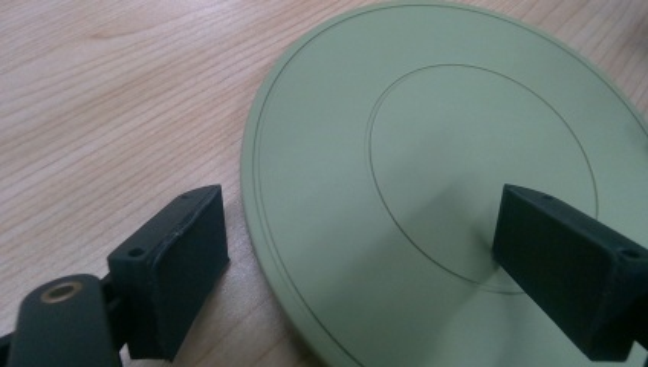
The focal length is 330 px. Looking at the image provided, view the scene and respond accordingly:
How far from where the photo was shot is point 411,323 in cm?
8.2

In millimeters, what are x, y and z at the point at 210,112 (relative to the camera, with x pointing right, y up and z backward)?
(-40, 25, -117)

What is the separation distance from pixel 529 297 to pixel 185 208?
90 mm

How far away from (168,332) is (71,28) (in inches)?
4.70

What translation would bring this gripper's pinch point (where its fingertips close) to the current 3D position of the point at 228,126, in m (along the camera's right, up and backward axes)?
(-0.043, 0.028, -0.003)

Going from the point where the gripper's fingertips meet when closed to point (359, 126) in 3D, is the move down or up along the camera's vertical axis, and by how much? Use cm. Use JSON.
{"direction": "up", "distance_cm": 2.5}

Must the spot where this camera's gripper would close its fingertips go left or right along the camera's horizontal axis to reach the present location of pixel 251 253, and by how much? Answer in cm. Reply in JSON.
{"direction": "left", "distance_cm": 3.2}

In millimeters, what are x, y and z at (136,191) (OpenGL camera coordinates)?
(-58, -3, -103)

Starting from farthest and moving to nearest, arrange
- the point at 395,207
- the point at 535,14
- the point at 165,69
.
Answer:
the point at 535,14 → the point at 165,69 → the point at 395,207

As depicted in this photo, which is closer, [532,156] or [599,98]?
[532,156]

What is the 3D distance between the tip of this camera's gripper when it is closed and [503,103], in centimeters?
6.7

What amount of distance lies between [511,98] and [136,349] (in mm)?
139

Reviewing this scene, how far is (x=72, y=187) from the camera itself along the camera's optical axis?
10.0cm

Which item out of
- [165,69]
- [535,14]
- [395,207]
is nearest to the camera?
[395,207]

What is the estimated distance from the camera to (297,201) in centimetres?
10.0

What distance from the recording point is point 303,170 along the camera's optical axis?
9.5 centimetres

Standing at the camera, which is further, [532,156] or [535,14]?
[535,14]

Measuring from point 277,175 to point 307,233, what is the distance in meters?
0.020

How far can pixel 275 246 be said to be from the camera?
9.4 cm

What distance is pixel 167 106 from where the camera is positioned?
0.115 meters

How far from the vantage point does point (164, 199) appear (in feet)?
0.340

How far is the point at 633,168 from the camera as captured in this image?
115 millimetres

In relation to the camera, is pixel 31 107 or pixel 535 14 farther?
pixel 535 14

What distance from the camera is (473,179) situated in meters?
0.100

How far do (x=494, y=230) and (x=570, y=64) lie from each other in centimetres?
8.6

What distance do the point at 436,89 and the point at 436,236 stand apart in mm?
51

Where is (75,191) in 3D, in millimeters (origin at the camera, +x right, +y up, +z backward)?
(-75, -2, -100)
